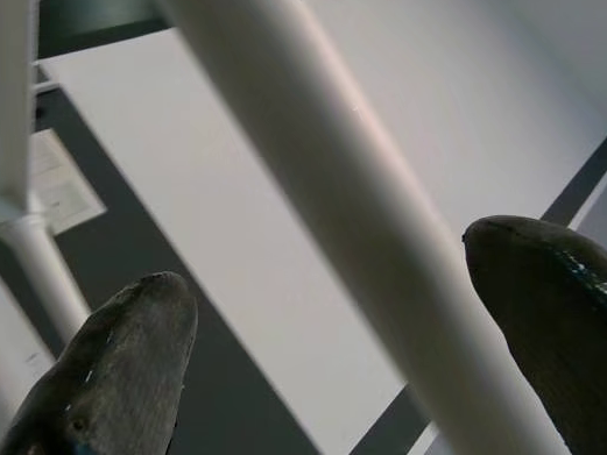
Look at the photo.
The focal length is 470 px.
Operator: Find the depth of pixel (x=520, y=282).
A. 1.5 inches
B. 3.3 inches
Robot: B
Operator: Let me know the depth of the top table leg @ (x=354, y=225).
A. 3.7 inches
B. 8.1 inches
Robot: A
Operator: what is distance between the top table leg @ (x=354, y=225) and pixel (x=586, y=243)
A. 11.2 inches
B. 3.0 inches
C. 5.8 inches
D. 1.5 inches
Robot: D
Operator: Is pixel (x=586, y=243) further back in the scene than pixel (x=520, y=436)?
A. No
B. Yes
Robot: A
Operator: What is the distance between pixel (x=520, y=436) and pixel (x=169, y=418), measured point to point?
A. 2.7 inches
B. 1.3 inches
C. 11.7 inches
D. 5.6 inches
Robot: A
Operator: depth from camera for pixel (x=169, y=418)
A. 7.3 inches
B. 3.3 inches
C. 1.5 inches
Robot: B
